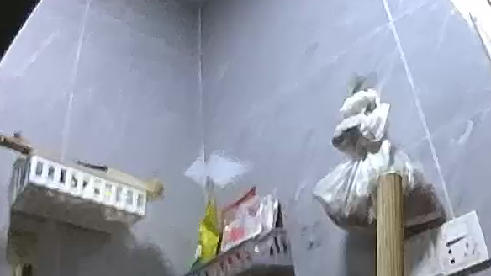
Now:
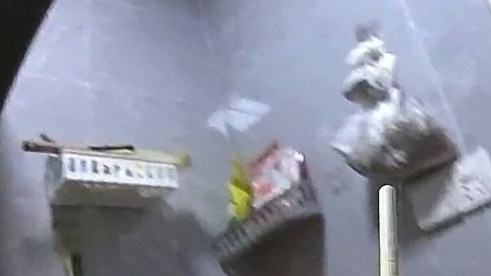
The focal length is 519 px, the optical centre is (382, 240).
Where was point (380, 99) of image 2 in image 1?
[369, 150]
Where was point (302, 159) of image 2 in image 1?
[278, 207]
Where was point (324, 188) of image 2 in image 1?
[297, 242]
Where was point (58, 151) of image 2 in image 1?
[28, 152]
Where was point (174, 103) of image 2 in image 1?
[156, 135]
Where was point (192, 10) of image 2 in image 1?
[188, 46]
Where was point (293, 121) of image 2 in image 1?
[275, 173]
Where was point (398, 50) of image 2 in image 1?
[394, 105]
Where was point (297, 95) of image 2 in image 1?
[282, 143]
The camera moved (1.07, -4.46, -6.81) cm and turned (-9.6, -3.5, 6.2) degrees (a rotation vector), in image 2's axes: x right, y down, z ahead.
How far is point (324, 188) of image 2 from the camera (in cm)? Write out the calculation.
Same point in image 1: (297, 242)
Lens distortion: small
Without the rotation = (297, 242) rotated by (9.6, 3.5, -6.2) degrees = (324, 162)
Parallax in y = 162 - 188 = -26 px
Pixels from centre = 162 - 240 = -78 px
Depth = (focal length * move down - pixels from centre * move ahead) / parallax = (519 * (-4.46) - (-78) * (-6.81)) / (-26) = (-2314.74 - 531.18) / (-26) = -2845.92 / (-26) = 109.5 cm
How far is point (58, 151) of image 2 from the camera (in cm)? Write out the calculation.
Same point in image 1: (28, 152)
Lens distortion: too large to triangulate
Depth: about 79.2 cm
